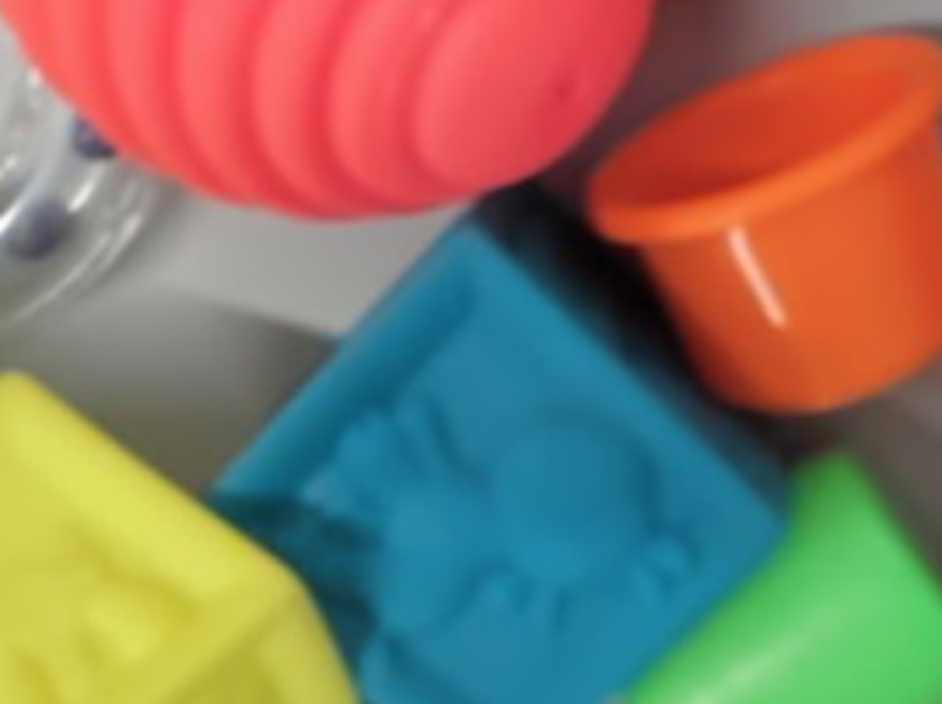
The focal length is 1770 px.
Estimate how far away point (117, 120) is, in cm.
19.4
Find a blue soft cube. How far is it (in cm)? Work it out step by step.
Location: (509, 492)
Endpoints: (340, 642), (667, 341)
Span in pixels = √((667 − 340)² + (642 − 341)²) = 444 px
Real span ≈ 5.7 cm
Distance from the camera = focal length × real span ÷ span in pixels = 1770 × 5.7 ÷ 444 = 22.7 cm
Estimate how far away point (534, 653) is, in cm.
22.4
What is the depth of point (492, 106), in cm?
19.0
